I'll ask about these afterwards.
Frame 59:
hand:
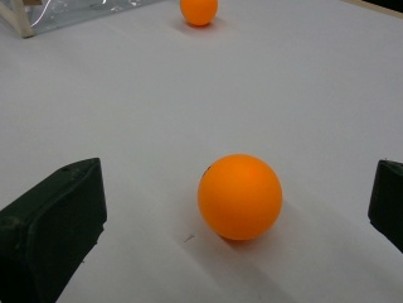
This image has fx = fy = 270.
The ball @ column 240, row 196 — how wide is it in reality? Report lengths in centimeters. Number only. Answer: 3.8
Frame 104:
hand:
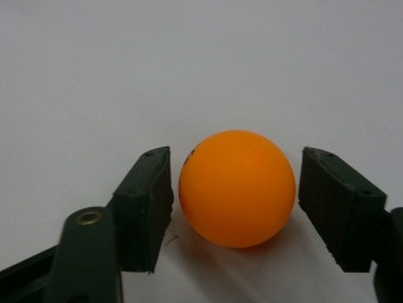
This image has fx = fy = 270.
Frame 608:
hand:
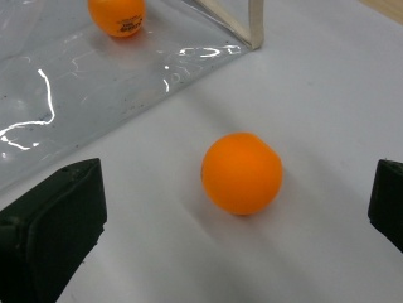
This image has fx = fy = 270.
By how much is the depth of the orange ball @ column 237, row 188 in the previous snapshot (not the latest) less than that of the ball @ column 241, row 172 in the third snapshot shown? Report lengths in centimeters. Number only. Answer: 4.5
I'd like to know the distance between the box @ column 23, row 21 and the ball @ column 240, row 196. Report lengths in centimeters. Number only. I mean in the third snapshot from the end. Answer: 27.8
